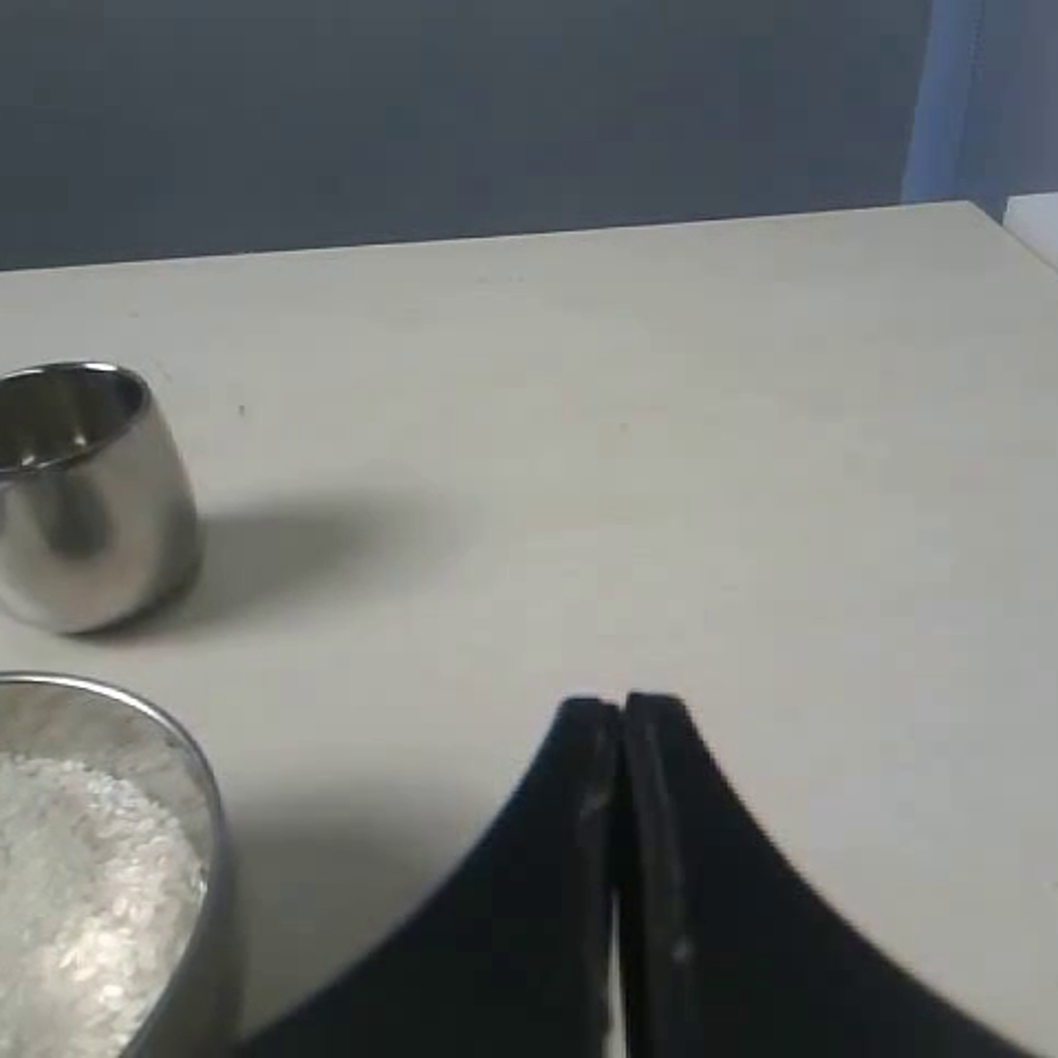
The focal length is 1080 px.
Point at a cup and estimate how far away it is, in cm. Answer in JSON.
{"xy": [67, 497], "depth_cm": 34.0}
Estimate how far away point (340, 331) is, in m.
0.560
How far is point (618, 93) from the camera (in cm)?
86.6
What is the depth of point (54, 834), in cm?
26.6
